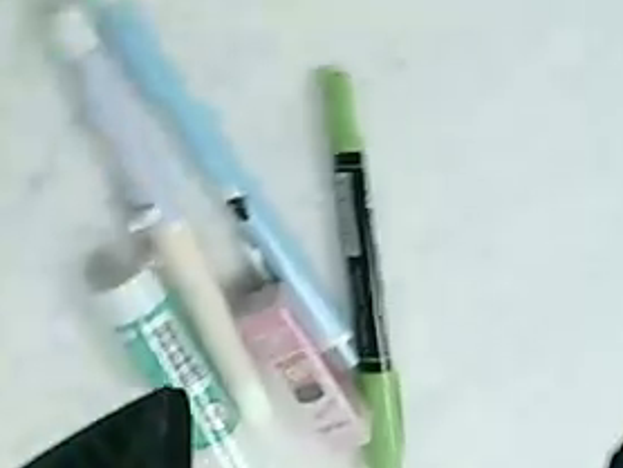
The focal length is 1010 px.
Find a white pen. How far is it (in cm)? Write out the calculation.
Pixel: (104, 90)
Endpoints: (66, 8), (249, 420)
Size in the image = √((249 − 66)² + (420 − 8)²) = 451 px
Actual size ≈ 14.3 cm
Distance from the camera = focal length × actual size ÷ size in the image = 1010 × 14.3 ÷ 451 = 32.0 cm
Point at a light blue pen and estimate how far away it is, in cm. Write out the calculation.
Pixel: (124, 27)
Endpoints: (104, 1), (357, 357)
Size in the image = √((357 − 104)² + (357 − 1)²) = 437 px
Actual size ≈ 14.5 cm
Distance from the camera = focal length × actual size ÷ size in the image = 1010 × 14.5 ÷ 437 = 33.5 cm
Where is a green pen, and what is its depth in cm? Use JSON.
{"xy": [377, 381], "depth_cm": 35.0}
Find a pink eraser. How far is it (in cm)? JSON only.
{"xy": [283, 348], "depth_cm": 33.3}
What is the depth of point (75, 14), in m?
0.304
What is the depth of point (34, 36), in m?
0.299
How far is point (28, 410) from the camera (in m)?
0.305
